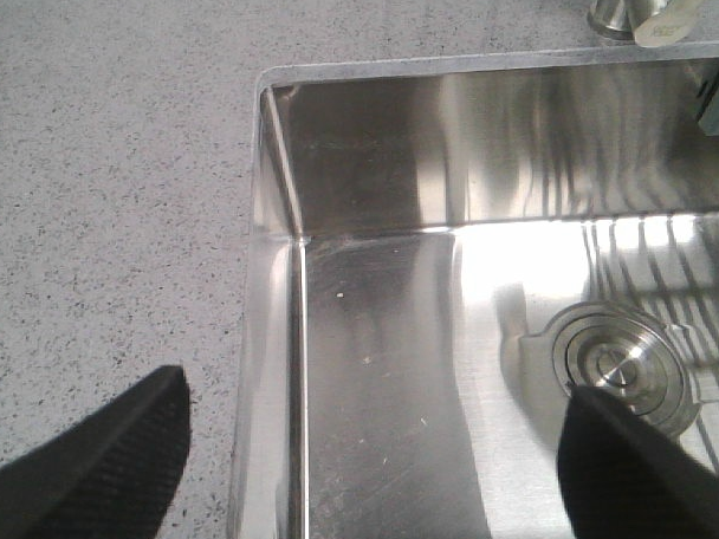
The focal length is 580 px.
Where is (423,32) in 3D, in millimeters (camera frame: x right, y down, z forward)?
(52, -191, 467)

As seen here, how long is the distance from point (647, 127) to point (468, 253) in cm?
19.3

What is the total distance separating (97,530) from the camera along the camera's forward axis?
7.9 centimetres

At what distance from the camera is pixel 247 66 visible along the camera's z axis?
44.2 centimetres

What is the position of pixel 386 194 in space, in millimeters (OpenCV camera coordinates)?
(25, -72, 560)

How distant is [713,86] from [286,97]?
1.149 ft

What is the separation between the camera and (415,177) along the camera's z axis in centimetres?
54.5

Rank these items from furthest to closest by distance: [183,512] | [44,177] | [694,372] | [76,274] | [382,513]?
[694,372] → [382,513] → [44,177] → [76,274] → [183,512]

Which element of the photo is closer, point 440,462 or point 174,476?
point 174,476

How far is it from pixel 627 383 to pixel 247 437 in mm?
360

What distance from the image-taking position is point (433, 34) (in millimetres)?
464

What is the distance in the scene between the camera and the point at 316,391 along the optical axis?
1.647 feet

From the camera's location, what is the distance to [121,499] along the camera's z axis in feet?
0.28

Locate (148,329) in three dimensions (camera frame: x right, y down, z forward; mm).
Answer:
(-113, 32, 312)

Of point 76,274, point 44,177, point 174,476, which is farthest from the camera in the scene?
point 44,177

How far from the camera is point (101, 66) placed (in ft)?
1.45

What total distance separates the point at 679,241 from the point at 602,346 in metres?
0.15

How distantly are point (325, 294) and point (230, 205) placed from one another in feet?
0.69

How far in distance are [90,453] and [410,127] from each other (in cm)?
44.6

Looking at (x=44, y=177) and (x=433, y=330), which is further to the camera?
(x=433, y=330)

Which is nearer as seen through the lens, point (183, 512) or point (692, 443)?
point (183, 512)

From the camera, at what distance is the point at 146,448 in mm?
93

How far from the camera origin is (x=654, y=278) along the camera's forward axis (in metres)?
0.58
